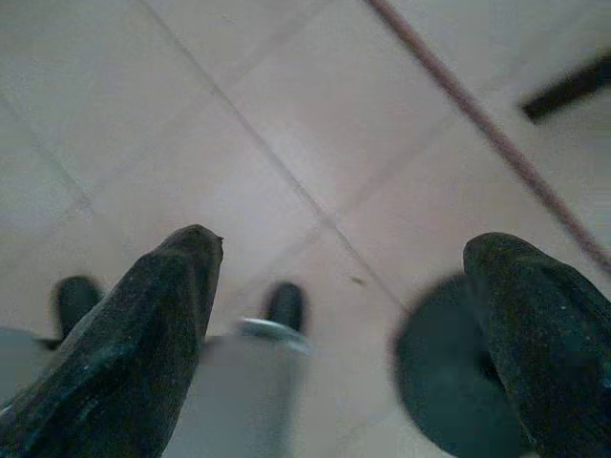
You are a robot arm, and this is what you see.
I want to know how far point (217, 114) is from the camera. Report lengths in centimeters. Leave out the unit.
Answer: 65.5
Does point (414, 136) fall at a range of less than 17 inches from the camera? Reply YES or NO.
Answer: NO
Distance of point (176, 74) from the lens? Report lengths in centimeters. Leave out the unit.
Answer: 65.3
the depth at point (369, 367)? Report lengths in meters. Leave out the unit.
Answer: 0.651
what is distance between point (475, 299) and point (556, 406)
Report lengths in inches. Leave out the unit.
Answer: 1.3
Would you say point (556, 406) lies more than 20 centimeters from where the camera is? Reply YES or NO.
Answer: NO
